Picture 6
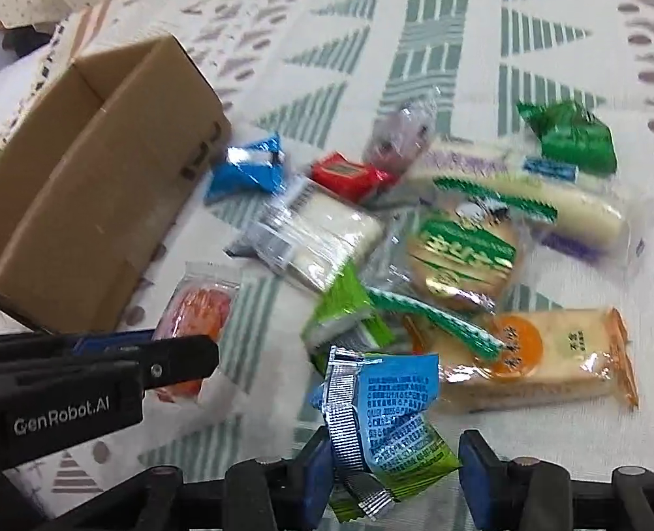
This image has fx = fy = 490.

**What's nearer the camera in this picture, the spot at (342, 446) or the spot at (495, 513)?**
The spot at (495, 513).

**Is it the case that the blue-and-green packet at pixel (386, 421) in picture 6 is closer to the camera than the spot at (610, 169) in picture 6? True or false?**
True.

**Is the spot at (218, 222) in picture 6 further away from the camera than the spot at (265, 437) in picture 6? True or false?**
True.

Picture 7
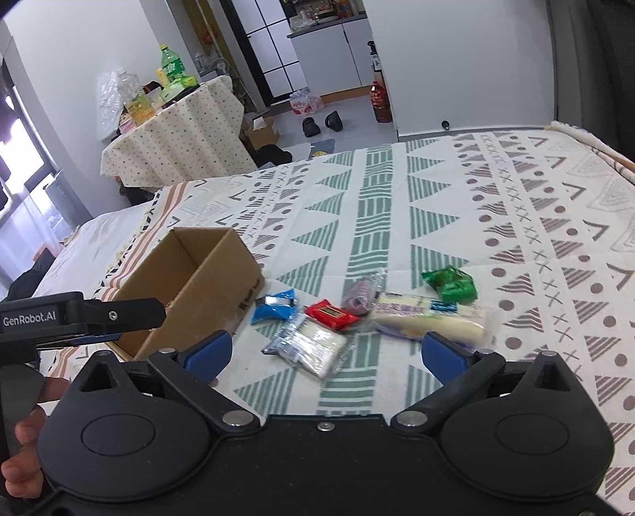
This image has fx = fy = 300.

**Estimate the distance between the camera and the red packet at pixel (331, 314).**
Roughly 314 millimetres.

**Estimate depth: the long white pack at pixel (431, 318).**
Roughly 262 millimetres.

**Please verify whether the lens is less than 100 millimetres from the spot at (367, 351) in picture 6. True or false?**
False.

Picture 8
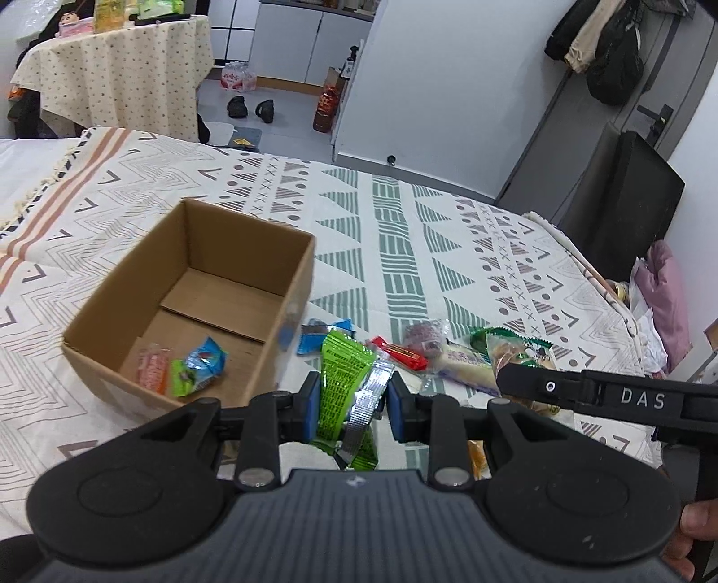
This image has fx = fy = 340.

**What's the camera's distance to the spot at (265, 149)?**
Roughly 1568 millimetres.

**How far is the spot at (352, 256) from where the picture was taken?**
Roughly 483 millimetres.

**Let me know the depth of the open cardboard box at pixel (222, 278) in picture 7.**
Roughly 335 millimetres.

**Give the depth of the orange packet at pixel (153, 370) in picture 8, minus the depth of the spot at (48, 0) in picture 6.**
-510 millimetres.

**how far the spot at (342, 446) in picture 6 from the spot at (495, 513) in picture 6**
Roughly 51 millimetres.

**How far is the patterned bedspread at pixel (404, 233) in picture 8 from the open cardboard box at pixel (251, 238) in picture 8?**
Roughly 293 millimetres.

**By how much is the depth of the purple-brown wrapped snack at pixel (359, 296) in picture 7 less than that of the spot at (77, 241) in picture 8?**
53 millimetres.

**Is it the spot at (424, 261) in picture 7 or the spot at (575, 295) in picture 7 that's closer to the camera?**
The spot at (575, 295) in picture 7.

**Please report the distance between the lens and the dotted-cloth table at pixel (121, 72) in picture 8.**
Roughly 503 millimetres.

